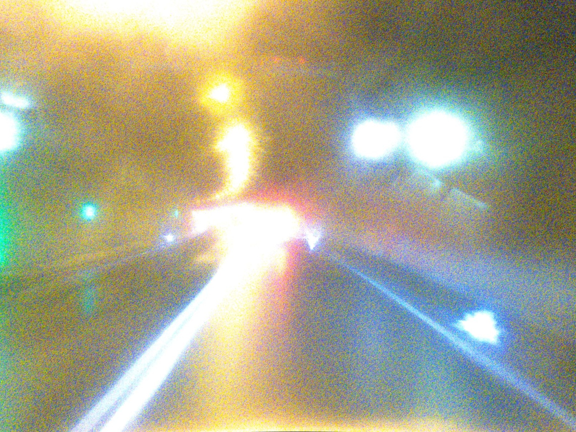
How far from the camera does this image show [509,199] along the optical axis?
32.4 ft

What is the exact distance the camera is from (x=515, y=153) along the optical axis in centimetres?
946

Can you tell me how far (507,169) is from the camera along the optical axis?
399 inches

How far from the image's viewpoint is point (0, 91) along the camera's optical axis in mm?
12986

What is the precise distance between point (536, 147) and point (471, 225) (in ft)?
10.1

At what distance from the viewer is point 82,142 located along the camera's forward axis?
19.1 m

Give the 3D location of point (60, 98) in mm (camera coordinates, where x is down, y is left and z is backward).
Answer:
(-3048, 6183, -15894)

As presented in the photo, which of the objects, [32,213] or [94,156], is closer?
[32,213]

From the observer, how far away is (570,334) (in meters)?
6.98

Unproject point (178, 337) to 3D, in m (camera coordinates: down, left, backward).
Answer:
(1.49, 1.42, -7.54)

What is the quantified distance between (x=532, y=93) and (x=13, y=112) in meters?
11.3

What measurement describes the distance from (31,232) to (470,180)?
11315mm

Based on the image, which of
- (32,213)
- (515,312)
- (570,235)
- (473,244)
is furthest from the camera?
(32,213)

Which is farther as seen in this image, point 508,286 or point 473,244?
point 473,244

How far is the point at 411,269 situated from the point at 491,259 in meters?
4.58

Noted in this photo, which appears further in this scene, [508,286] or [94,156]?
[94,156]

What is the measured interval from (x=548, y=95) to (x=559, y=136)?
0.66m

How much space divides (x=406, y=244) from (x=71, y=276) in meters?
9.45

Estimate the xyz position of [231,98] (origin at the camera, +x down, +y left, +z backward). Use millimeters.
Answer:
(-3501, 1759, -18205)

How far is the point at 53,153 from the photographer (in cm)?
1692

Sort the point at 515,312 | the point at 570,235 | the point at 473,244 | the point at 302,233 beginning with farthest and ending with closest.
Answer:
the point at 302,233 > the point at 473,244 > the point at 515,312 > the point at 570,235

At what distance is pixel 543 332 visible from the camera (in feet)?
22.9

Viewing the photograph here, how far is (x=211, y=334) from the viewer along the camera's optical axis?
7.77m
